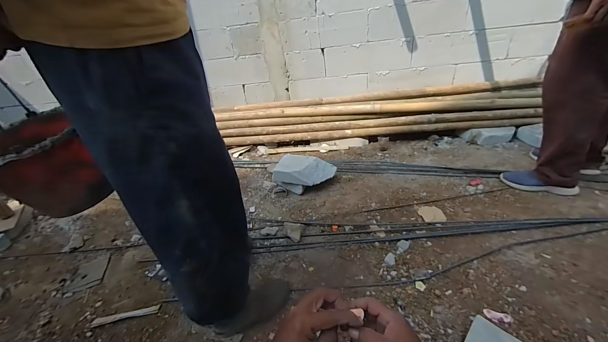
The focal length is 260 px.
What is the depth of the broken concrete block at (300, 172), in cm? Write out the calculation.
Edges: (274, 167), (335, 174)
Actual size ~ 34.1 cm
Size in the image = sqrt((335 - 274)**2 + (174 - 167)**2) = 61 px
Distance from the camera = focal length * actual size / size in the image = 260 * 34.1 / 61 = 145.3 cm
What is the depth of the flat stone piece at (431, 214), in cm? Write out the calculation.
Edges: (417, 214), (444, 214)
Actual size ~ 12.3 cm
Size in the image = 444 - 417 = 27 px
Distance from the camera = focal length * actual size / size in the image = 260 * 12.3 / 27 = 118.4 cm
